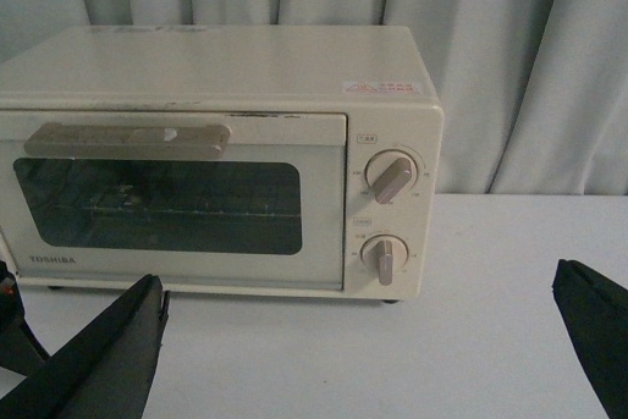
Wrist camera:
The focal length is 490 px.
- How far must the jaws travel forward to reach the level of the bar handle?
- Still 208 mm.
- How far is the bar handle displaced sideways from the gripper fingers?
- Around 120 mm to the left.
